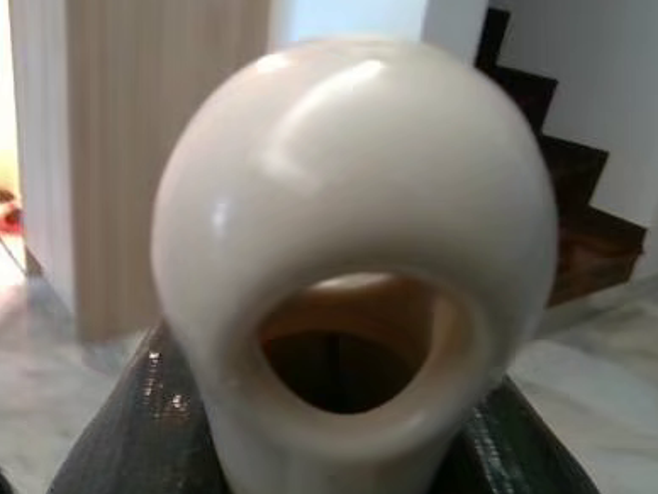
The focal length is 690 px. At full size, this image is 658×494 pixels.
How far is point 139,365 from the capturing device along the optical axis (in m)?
0.070

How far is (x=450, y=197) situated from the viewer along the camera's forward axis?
60 mm

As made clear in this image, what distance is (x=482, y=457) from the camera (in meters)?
0.069

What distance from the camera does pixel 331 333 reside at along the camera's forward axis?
0.206ft

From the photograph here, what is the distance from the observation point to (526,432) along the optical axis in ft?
0.236

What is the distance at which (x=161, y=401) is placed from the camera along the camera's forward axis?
0.065 meters

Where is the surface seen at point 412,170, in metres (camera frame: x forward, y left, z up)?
(0.059, -0.007, 0.006)

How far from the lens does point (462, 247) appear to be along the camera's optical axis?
61 mm

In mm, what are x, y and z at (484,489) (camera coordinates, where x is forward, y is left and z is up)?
(68, -15, -24)

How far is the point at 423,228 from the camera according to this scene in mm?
60

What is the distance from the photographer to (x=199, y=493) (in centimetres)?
6.0
